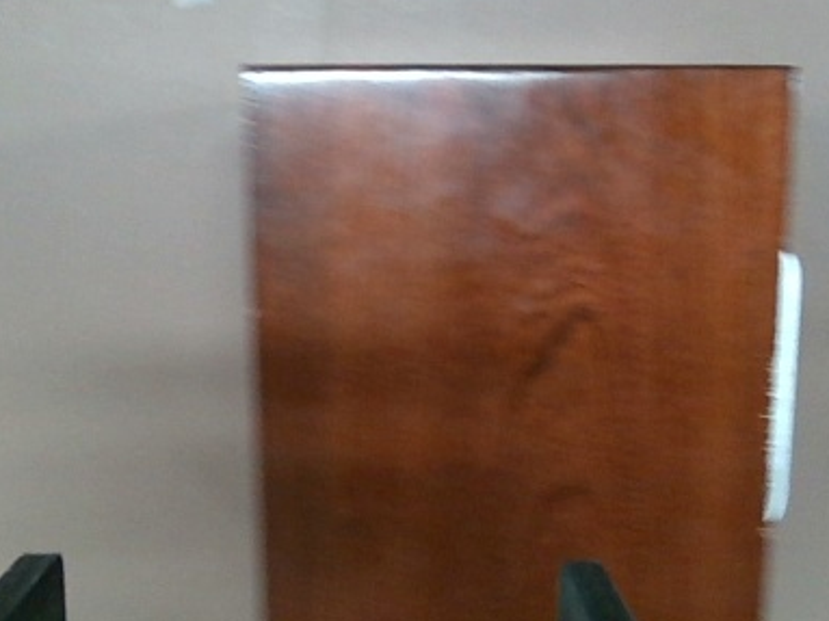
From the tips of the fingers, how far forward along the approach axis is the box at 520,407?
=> 238 mm
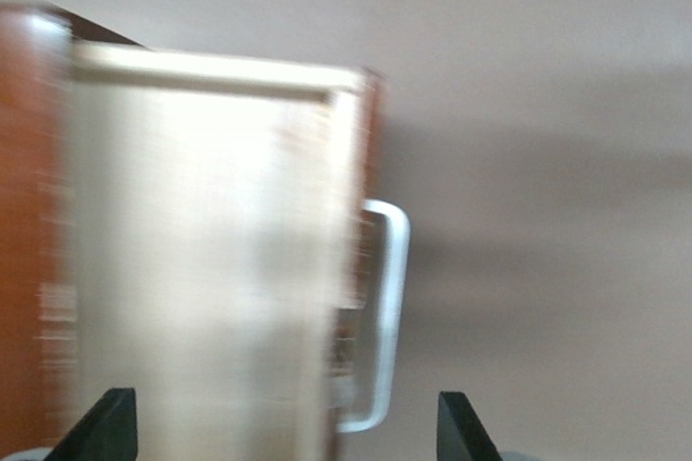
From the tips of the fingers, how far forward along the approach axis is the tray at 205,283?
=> 199 mm
